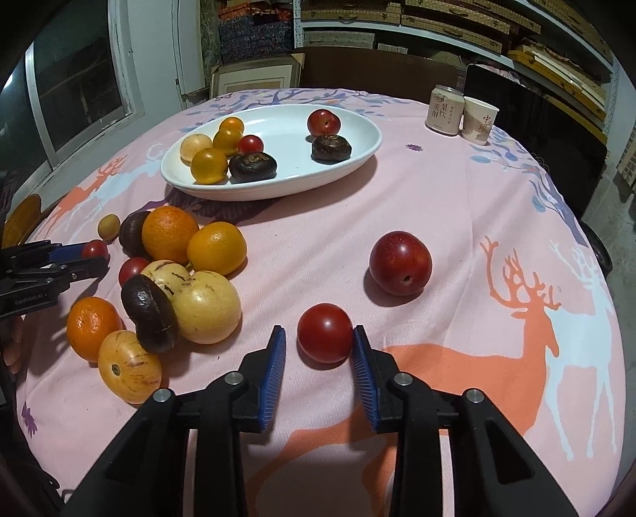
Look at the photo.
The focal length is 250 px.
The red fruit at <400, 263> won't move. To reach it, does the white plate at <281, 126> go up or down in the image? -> Down
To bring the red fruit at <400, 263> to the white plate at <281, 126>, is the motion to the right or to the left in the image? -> Left
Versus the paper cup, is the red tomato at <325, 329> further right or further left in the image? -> Left
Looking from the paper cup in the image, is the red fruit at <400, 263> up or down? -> Down
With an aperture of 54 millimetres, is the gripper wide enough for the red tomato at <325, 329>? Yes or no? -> Yes
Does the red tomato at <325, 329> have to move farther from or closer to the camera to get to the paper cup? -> Farther
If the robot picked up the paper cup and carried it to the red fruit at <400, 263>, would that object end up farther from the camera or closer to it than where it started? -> Closer
